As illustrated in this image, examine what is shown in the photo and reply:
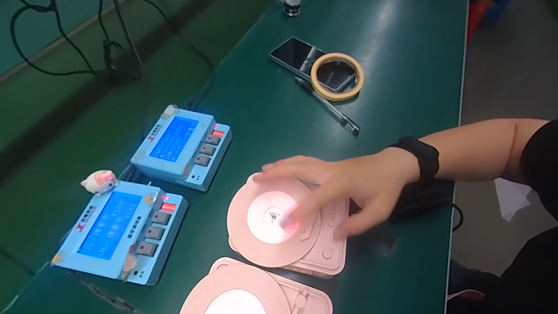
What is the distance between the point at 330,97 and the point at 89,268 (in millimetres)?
397

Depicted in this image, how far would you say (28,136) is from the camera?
0.426m

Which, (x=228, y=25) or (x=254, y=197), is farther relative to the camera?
(x=228, y=25)

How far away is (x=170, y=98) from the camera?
0.508 meters

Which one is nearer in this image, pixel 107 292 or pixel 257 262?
pixel 257 262

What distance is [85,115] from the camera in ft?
1.528

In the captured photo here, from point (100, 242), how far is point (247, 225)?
16.0 cm

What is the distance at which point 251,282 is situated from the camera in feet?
0.754

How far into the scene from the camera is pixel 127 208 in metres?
0.276

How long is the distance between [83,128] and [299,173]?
461 mm

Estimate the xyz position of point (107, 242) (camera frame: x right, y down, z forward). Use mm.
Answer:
(-186, 93, 257)

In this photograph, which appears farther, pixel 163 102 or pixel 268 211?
pixel 163 102

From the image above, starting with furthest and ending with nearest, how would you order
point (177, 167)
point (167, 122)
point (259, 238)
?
point (167, 122) > point (177, 167) > point (259, 238)

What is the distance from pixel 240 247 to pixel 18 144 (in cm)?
47.1

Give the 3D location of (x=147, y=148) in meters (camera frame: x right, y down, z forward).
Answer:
(-0.176, -0.011, 0.314)

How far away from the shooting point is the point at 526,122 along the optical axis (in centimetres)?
30.0

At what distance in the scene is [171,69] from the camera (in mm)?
491

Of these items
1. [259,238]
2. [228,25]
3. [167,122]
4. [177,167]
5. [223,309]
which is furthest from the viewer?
[228,25]

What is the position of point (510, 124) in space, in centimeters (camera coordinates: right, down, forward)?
(29.8, -4.2, 30.4)

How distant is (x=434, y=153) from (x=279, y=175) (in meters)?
0.178

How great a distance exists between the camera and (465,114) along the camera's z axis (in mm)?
1113

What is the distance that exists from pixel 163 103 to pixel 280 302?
45.7 cm

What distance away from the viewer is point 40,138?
0.432 m
